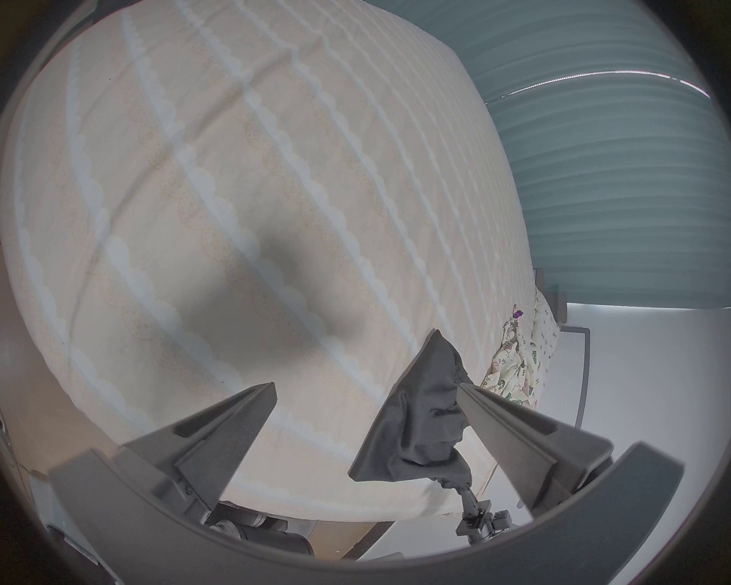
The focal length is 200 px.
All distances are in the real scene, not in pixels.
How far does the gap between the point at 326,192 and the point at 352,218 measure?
0.113 ft

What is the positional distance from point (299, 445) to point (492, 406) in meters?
0.17

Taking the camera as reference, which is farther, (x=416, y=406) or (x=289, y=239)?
(x=416, y=406)

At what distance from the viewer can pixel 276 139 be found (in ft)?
0.43

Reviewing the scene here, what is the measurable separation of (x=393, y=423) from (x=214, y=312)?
22.2cm

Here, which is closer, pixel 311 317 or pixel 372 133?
pixel 311 317

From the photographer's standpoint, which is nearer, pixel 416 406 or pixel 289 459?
pixel 289 459

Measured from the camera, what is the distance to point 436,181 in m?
0.28

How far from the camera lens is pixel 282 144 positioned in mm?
135

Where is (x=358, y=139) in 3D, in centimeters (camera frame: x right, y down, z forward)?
(-0.7, -16.7, 18.2)

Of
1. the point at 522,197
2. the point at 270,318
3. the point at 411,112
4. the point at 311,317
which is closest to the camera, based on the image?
the point at 270,318

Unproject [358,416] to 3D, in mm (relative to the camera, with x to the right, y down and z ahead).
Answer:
(-7, 134, 193)

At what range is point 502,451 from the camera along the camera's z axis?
0.174 ft

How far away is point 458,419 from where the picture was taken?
0.27 m

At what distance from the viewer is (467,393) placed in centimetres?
8.0

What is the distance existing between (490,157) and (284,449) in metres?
0.86

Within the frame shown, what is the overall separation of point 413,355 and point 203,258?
0.24 m

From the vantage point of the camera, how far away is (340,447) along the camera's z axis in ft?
0.59

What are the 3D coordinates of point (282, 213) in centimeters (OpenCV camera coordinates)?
(-6.4, -6.2, 14.1)

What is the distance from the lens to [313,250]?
160 mm

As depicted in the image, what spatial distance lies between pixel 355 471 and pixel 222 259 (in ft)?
0.84

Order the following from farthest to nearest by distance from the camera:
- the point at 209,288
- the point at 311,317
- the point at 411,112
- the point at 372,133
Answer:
the point at 411,112
the point at 372,133
the point at 311,317
the point at 209,288

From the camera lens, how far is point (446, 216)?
0.29 m
